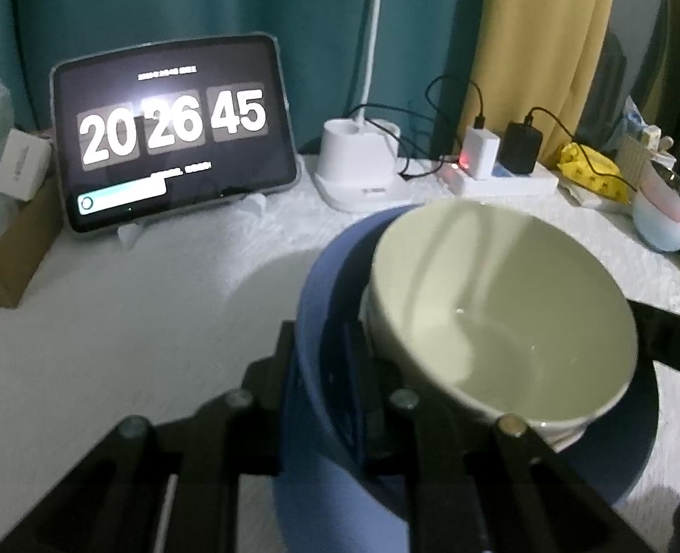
Is point (x=246, y=180) more remote from the camera than point (x=298, y=318)?
Yes
Which has more distance from the camera: point (x=91, y=121) or point (x=595, y=162)?
point (x=595, y=162)
In terms of distance from the camera, by what margin does point (x=517, y=50) exceed point (x=92, y=250) in inches?
3
Give me the depth of point (x=104, y=209). In inches, please.
11
Between point (x=91, y=121) and point (x=517, y=50), what's the distance in inches?
20
Can you measure point (x=104, y=209) to point (x=246, y=180) in inches?
6
